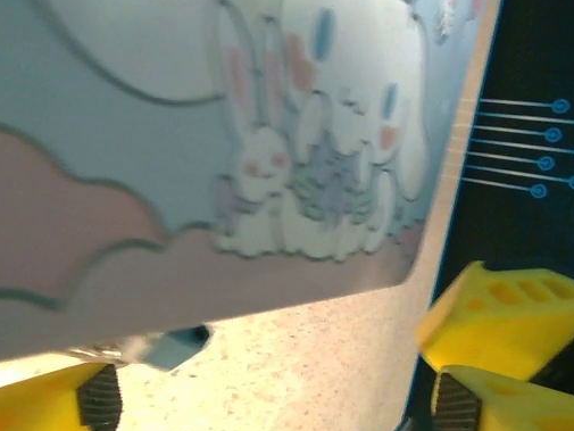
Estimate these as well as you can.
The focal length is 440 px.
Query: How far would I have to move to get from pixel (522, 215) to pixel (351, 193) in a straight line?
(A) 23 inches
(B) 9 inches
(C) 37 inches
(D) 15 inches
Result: A
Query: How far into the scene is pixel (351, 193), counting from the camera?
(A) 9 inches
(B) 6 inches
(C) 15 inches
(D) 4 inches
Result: D
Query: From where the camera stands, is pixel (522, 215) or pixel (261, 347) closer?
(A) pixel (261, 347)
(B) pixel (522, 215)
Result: A
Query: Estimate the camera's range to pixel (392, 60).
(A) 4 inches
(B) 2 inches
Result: A
